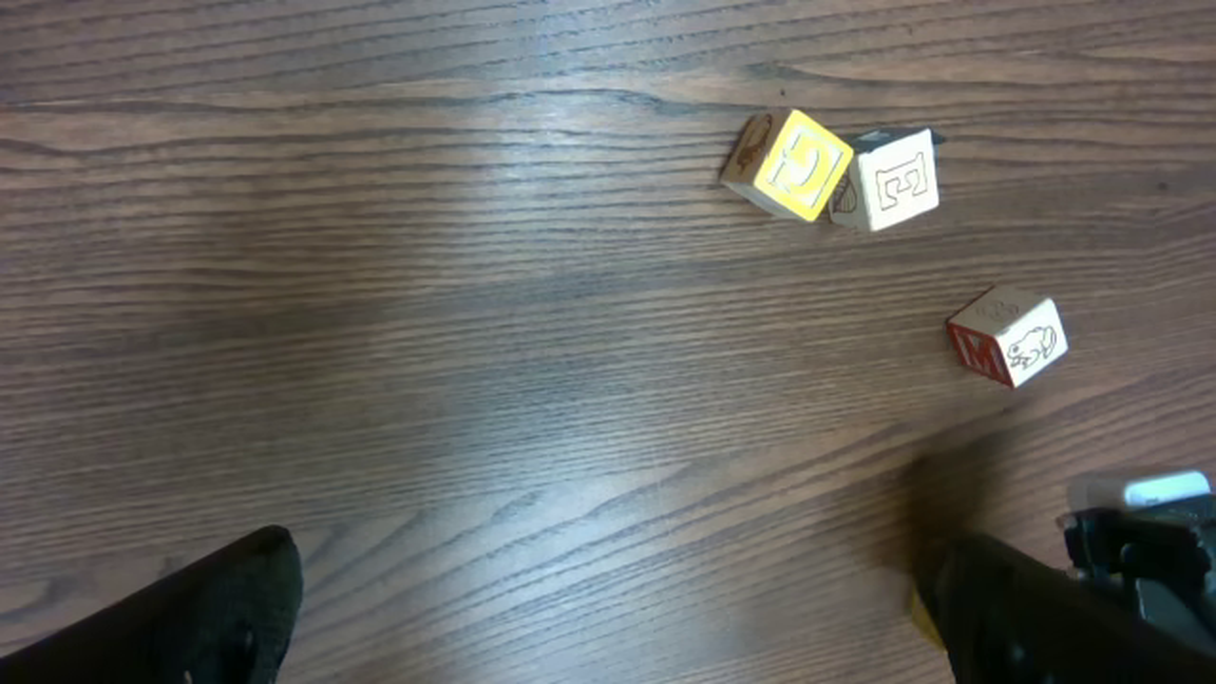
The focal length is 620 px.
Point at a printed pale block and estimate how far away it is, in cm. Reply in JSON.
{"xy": [888, 189], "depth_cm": 22.7}
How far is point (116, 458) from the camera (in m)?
0.224
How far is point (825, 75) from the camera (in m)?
0.241
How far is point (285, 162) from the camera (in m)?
0.209
